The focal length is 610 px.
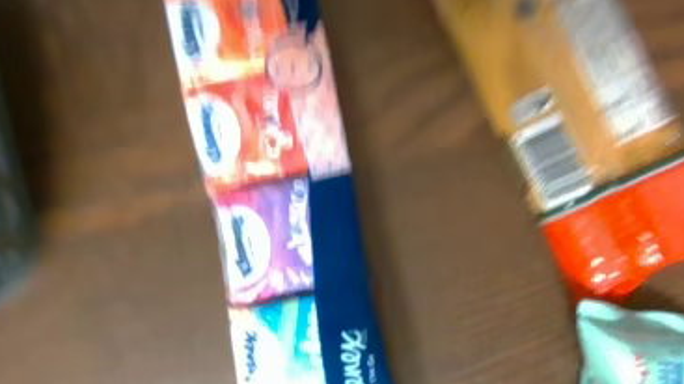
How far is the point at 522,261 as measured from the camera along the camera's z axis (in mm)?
338

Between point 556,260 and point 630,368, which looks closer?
point 630,368

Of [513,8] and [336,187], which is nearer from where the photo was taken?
[336,187]

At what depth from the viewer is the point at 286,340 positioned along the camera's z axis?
27.2 centimetres

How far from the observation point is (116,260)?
338mm

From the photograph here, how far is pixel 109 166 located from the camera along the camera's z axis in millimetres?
345

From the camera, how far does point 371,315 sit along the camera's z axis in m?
0.278

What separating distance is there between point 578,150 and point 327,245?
0.142 meters

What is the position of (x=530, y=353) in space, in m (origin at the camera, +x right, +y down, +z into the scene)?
(0.105, 0.090, 0.332)

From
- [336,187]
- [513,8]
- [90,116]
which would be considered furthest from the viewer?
[90,116]

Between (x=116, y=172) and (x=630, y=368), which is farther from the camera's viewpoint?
(x=116, y=172)

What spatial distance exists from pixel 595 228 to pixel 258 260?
174mm

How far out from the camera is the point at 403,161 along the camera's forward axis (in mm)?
346

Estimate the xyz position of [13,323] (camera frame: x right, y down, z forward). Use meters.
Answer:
(-0.186, 0.075, 0.334)

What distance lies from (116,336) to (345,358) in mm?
143

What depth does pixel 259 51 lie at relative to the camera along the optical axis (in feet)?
0.968

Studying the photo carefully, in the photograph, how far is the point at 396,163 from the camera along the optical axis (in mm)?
346

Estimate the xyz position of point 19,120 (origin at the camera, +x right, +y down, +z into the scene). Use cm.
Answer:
(-18.6, -4.1, 34.9)

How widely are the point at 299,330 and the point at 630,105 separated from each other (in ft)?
0.667

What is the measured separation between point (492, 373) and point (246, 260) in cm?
15.5

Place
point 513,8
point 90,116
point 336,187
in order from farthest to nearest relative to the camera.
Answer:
point 90,116, point 513,8, point 336,187

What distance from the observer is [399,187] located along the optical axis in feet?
1.128

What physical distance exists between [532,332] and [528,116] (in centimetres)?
11.8
